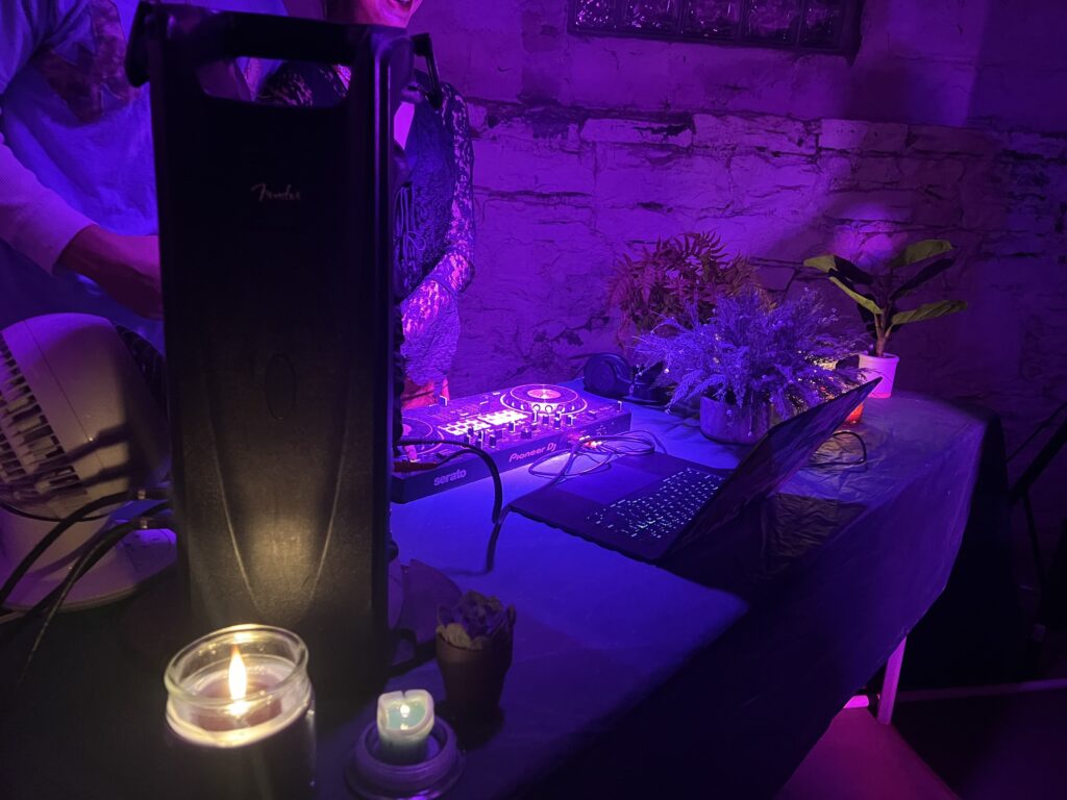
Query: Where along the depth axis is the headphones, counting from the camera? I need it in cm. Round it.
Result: 149
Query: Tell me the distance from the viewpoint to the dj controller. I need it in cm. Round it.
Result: 115
